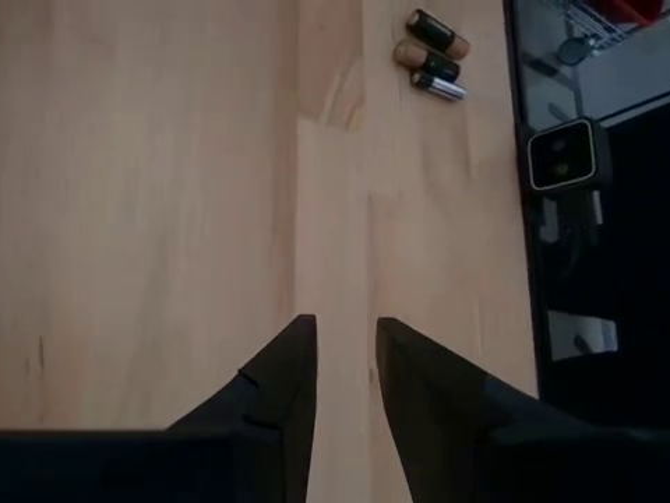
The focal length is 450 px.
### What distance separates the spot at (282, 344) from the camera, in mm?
Approximately 86 millimetres

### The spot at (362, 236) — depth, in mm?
Approximately 256 millimetres

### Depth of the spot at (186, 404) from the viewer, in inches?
Approximately 7.3 inches

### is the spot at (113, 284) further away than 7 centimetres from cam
Yes

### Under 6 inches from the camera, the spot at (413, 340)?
Yes

